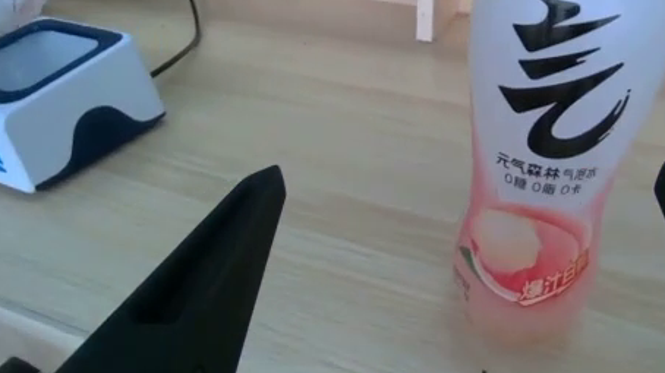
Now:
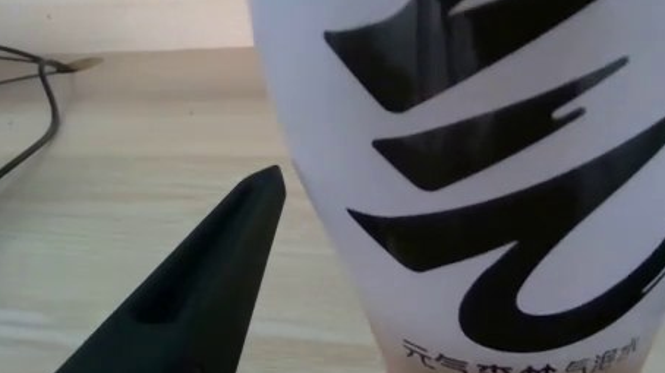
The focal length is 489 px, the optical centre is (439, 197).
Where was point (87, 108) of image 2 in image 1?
[221, 25]
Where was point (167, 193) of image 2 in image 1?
[293, 100]
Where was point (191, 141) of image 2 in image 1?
[307, 65]
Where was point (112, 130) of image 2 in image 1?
[243, 46]
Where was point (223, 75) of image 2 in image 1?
[330, 17]
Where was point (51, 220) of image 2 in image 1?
[210, 103]
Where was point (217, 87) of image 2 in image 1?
[325, 26]
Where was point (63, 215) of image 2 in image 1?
[218, 102]
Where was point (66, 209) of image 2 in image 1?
[219, 98]
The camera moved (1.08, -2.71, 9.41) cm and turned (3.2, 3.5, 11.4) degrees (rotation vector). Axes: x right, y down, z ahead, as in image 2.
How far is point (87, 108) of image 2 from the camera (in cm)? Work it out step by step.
Match in image 1: (221, 25)
Lens distortion: small
Without the rotation = (221, 25) rotated by (-3.2, -3.5, -11.4) degrees = (160, 100)
Shift in x = 160 - 87 = 73 px
Pixels from centre = 160 - 439 = -279 px
Depth = (focal length · move right - pixels from centre · move ahead) / shift = (489 · 1.08 - (-279) · 9.41) / 73 = (528.12 - (-2625.39)) / 73 = 3153.51 / 73 = 43.2 cm
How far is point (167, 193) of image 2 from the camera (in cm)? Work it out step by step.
Match in image 1: (293, 100)
Lens distortion: small
Without the rotation = (293, 100) rotated by (-3.2, -3.5, -11.4) degrees = (247, 160)
Shift in x = 247 - 167 = 80 px
Pixels from centre = 247 - 439 = -192 px
Depth = (focal length · move right - pixels from centre · move ahead) / shift = (489 · 1.08 - (-192) · 9.41) / 80 = (528.12 - (-1806.72)) / 80 = 2334.84 / 80 = 29.2 cm
